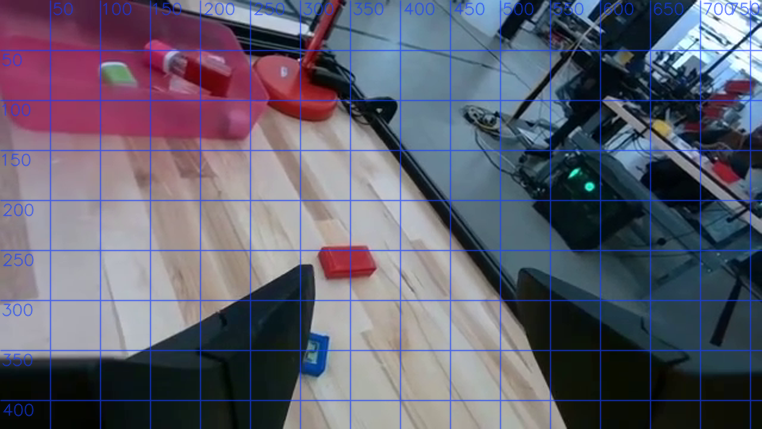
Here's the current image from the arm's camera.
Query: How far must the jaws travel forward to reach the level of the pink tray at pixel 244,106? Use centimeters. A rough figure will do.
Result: 39 cm
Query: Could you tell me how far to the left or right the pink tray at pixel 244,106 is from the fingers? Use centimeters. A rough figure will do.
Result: 18 cm to the left
